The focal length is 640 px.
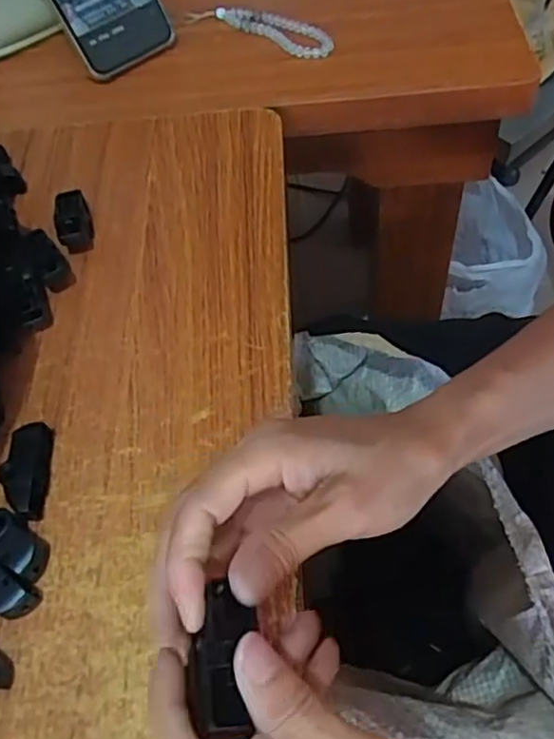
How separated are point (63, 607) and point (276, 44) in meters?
0.434

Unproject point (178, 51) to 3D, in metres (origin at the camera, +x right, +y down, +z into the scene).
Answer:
(-0.080, -0.259, 0.517)

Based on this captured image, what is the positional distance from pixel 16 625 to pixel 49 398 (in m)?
0.117

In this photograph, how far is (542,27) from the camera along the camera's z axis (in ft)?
3.682

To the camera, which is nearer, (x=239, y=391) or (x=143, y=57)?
(x=239, y=391)

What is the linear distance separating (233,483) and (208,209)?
23.5 cm

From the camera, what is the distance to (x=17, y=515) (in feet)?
1.042

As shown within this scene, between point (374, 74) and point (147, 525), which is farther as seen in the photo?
point (374, 74)

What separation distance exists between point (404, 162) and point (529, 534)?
33.6 centimetres

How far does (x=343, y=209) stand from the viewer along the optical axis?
45.37 inches

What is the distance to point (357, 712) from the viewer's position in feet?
1.198

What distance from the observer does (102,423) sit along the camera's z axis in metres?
0.355

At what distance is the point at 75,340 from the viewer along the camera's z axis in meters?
0.385

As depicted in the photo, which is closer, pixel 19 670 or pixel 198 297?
pixel 19 670

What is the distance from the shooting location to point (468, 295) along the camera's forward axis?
2.752ft

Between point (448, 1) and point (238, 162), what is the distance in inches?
9.69

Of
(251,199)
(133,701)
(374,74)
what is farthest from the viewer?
(374,74)

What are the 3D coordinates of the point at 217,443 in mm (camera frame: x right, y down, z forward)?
(-31, 38, 342)

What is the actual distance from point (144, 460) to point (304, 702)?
16.8 centimetres

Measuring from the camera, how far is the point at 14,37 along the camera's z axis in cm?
53.6

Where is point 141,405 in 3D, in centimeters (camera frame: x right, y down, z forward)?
(-7.3, 1.9, 35.8)

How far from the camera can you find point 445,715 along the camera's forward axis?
35.8cm

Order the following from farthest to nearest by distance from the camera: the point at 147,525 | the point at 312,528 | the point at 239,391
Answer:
the point at 239,391 → the point at 147,525 → the point at 312,528
